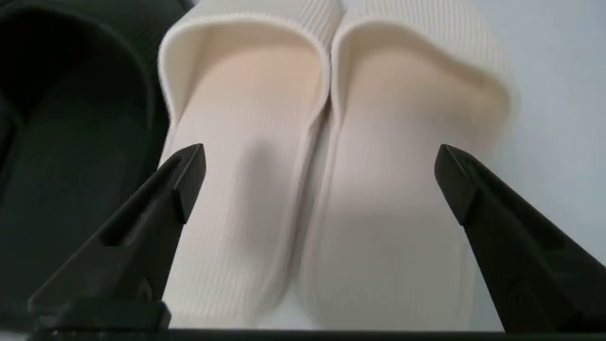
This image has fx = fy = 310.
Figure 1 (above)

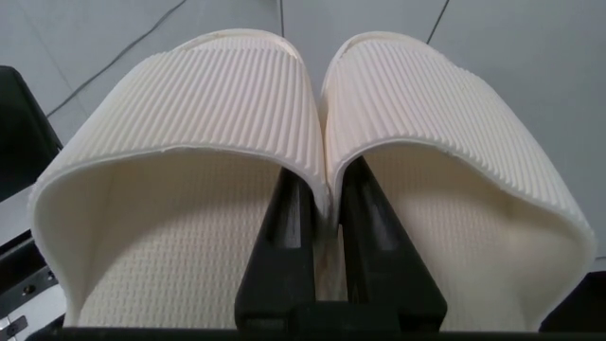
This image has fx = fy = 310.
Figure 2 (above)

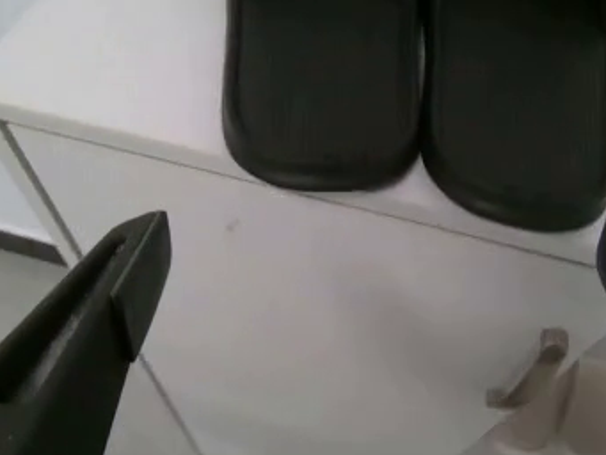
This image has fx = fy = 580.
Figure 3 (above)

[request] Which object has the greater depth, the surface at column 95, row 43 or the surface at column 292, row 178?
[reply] surface at column 95, row 43
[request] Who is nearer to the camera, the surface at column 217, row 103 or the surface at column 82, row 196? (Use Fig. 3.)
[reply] surface at column 217, row 103
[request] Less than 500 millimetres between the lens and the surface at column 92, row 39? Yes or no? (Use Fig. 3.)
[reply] yes
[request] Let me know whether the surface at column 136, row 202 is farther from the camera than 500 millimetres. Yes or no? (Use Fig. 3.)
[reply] no
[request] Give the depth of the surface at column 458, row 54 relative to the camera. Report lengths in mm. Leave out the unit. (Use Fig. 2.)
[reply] 484
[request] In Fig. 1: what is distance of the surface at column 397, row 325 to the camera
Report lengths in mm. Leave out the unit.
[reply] 153
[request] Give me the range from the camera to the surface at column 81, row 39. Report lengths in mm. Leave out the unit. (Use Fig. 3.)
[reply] 277
